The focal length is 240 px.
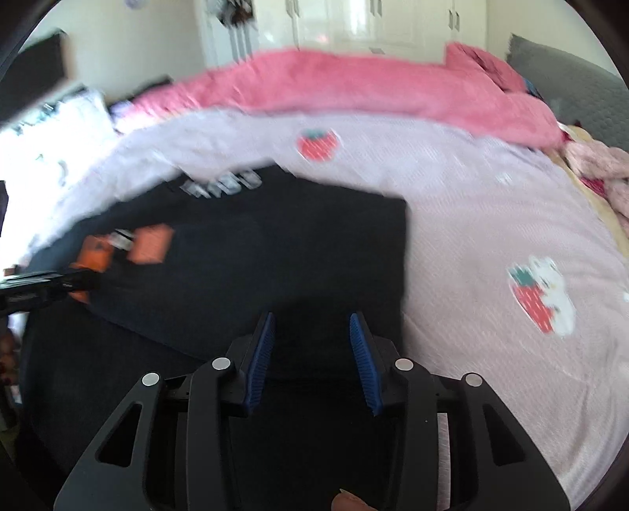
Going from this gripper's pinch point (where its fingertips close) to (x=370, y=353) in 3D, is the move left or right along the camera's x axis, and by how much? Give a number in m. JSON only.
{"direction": "right", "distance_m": 0.021}

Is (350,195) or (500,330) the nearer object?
(500,330)

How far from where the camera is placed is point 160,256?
7.48 inches

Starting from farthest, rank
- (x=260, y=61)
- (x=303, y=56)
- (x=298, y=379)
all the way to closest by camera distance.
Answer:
(x=260, y=61) → (x=303, y=56) → (x=298, y=379)

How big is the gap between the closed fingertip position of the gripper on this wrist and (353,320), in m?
0.027

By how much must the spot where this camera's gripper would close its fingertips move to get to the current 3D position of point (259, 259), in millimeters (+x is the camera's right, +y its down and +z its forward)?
(-40, -36, 45)

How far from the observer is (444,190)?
0.231 meters

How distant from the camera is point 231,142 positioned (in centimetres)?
33.6

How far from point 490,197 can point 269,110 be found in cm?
40.7

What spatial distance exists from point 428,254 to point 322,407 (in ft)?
0.463

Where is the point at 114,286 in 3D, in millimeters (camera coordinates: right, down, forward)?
(-181, 26, 164)

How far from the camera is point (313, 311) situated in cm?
14.2

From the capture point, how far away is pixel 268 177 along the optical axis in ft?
0.795

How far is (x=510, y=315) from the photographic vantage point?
5.39 inches

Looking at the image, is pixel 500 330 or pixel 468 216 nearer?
pixel 500 330

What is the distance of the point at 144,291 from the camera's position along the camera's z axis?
16.3 cm

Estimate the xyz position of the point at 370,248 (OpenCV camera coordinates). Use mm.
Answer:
(41, -7, 167)

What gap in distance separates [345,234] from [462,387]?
135 millimetres

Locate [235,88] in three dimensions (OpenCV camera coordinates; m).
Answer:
(-0.190, -0.420, 0.464)

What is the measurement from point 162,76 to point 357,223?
2573 mm

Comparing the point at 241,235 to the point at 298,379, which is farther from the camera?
the point at 241,235

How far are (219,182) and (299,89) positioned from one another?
26.6cm

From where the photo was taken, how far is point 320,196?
8.34 inches

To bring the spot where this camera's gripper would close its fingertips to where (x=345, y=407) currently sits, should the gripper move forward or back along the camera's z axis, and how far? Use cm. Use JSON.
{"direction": "back", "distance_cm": 2.4}

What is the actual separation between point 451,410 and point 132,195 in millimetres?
379

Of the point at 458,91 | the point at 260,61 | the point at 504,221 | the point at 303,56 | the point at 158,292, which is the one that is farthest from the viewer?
the point at 260,61

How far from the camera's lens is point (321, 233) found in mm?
182
